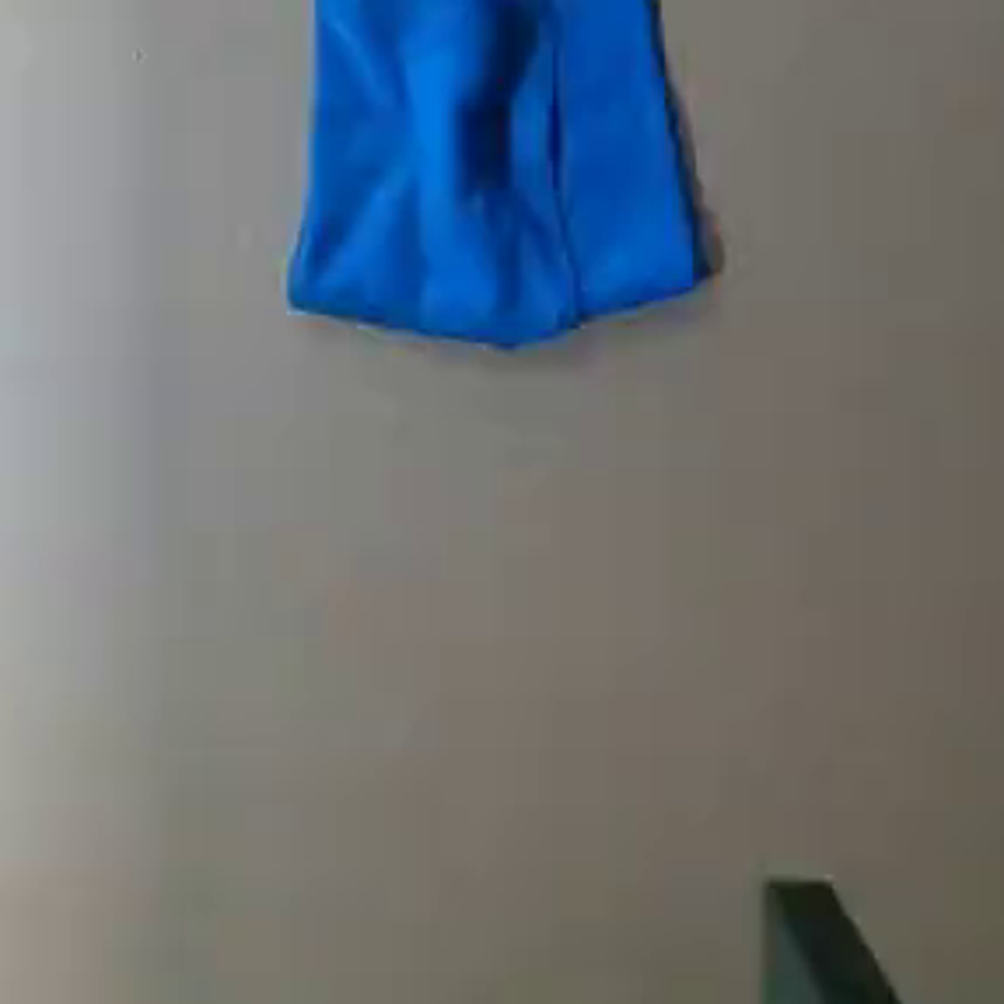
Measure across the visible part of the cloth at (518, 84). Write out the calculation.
Real span ≈ 13.7 cm
Edges: (312, 114), (658, 65)
Span in pixels = sqrt((658 - 312)^2 + (114 - 65)^2) = 349 px
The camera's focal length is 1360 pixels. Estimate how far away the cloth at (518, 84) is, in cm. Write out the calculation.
Distance = focal length * real span / span in pixels = 1360 * 13.7 / 349 = 53.4 cm
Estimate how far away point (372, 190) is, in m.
0.535
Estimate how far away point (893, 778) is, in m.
0.612
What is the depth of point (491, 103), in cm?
52.1
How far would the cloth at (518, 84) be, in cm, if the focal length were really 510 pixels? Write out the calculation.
Distance = focal length * real span / span in pixels = 510 * 13.7 / 349 = 20.0 cm
